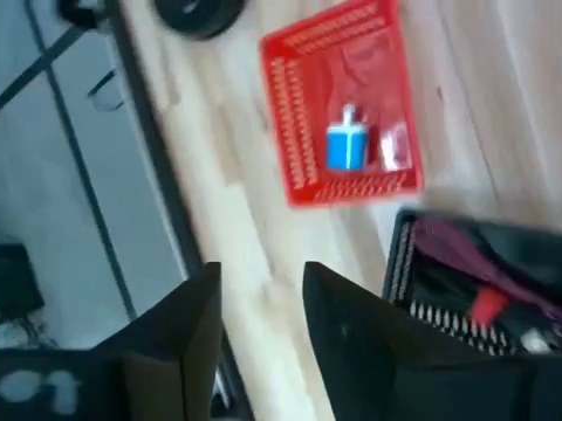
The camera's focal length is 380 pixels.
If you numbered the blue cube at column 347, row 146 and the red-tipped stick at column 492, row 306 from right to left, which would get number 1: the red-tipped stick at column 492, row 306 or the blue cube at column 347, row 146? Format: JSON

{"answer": "the red-tipped stick"}

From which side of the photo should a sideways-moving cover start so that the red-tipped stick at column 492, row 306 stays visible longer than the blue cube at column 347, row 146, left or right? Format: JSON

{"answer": "left"}

